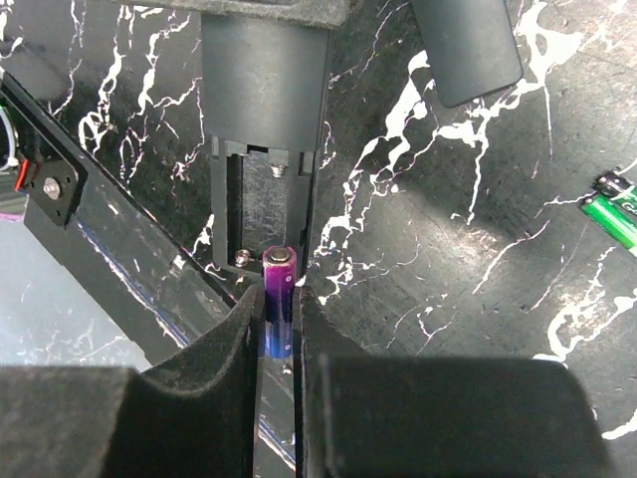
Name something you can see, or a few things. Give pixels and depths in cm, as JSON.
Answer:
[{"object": "purple-blue battery", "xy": [279, 299], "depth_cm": 13.7}, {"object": "spring", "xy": [279, 170], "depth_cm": 14.3}]

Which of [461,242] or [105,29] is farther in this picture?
[105,29]

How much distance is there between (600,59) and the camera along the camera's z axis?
0.615 ft

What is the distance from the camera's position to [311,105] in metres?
0.127

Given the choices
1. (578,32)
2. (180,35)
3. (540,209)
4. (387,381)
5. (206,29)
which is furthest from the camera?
(180,35)

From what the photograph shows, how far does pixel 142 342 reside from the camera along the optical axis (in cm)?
38.5

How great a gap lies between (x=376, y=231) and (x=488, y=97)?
0.300ft

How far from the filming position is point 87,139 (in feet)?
1.135

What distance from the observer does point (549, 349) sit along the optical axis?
0.754ft

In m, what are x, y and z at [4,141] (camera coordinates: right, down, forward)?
(-0.273, -0.084, 0.362)

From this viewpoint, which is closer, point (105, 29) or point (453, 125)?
point (453, 125)

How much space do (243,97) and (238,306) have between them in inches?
2.42

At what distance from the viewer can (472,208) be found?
22.8 centimetres

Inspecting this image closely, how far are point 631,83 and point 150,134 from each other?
0.936 ft

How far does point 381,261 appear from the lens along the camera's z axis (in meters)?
0.259

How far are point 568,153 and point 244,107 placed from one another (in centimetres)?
15.5

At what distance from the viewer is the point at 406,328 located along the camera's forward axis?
264 millimetres

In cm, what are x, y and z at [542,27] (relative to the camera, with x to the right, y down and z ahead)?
(9.9, -9.3, 19.3)
